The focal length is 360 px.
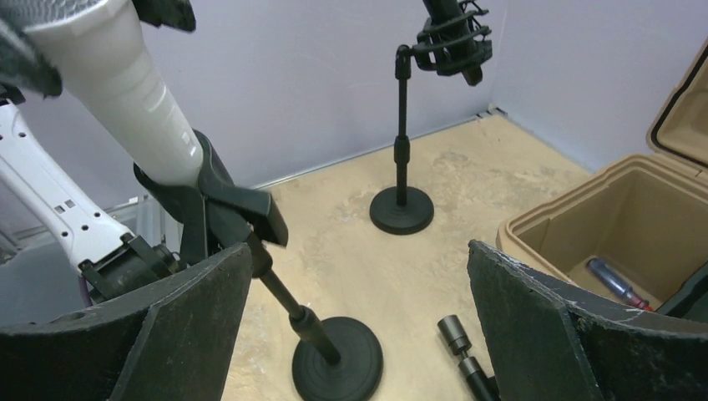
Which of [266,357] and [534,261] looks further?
[266,357]

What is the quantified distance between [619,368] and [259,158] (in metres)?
0.740

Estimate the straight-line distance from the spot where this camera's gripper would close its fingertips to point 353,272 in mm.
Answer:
404

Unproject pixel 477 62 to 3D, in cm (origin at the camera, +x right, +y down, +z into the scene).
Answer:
(13.0, -15.8, 39.9)

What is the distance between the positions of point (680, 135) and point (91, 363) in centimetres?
54.4

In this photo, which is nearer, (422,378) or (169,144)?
(169,144)

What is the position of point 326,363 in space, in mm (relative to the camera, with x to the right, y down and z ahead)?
(-40, 188, 429)

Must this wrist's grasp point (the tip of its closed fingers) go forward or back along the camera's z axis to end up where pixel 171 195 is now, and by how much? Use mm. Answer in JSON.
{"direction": "forward", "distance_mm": 75}

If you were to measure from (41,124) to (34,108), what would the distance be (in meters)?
0.028

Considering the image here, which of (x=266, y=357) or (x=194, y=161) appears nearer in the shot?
(x=194, y=161)

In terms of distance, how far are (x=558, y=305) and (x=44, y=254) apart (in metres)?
0.801

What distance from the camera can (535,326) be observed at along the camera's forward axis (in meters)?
0.092

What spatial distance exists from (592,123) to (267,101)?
60.4 cm

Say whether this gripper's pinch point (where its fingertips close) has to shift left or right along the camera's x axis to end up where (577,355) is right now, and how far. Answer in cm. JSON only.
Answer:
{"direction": "right", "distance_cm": 4.7}

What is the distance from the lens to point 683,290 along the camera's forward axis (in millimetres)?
365

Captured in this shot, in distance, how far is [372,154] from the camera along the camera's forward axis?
0.763 metres

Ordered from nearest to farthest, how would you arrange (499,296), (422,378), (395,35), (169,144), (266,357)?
(499,296), (169,144), (422,378), (266,357), (395,35)

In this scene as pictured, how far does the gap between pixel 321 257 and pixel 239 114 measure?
1.047 ft

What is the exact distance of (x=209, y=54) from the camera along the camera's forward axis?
597 millimetres

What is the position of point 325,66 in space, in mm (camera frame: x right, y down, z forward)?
(-68, -264, 687)

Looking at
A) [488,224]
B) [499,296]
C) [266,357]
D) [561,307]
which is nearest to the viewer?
[561,307]

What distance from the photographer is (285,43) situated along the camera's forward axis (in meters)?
0.635

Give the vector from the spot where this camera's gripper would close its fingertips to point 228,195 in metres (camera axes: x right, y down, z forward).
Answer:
(-0.076, -0.032, 0.066)

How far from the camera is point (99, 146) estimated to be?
0.621m

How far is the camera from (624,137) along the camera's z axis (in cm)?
61.1

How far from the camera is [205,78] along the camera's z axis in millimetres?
618

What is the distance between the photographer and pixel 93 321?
7.1 cm
